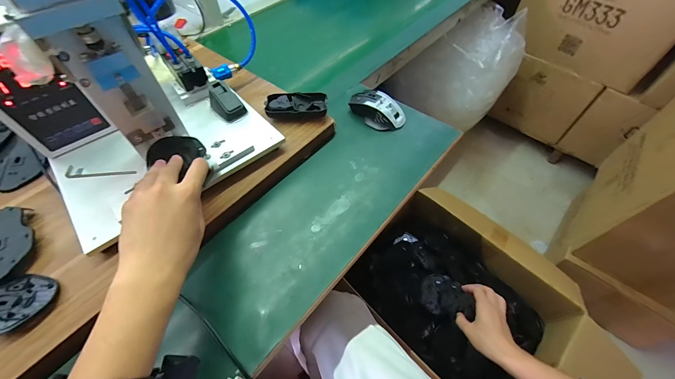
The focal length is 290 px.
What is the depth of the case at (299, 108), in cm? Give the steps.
Endpoints: (264, 108), (326, 105)
Actual span ~ 11.4 cm
Span in pixels = sqrt((326 - 264)**2 + (108 - 105)**2) = 62 px
Depth = focal length * actual span / span in pixels = 290 * 11.4 / 62 = 53.3 cm
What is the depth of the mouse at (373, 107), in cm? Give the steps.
Endpoints: (358, 92), (399, 128)
Actual span ~ 10.6 cm
Span in pixels = sqrt((399 - 358)**2 + (128 - 92)**2) = 55 px
Depth = focal length * actual span / span in pixels = 290 * 10.6 / 55 = 55.9 cm
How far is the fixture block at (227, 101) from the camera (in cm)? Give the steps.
Endpoints: (209, 82), (238, 119)
Actual span ~ 8.1 cm
Span in pixels = sqrt((238 - 209)**2 + (119 - 82)**2) = 47 px
Depth = focal length * actual span / span in pixels = 290 * 8.1 / 47 = 50.0 cm
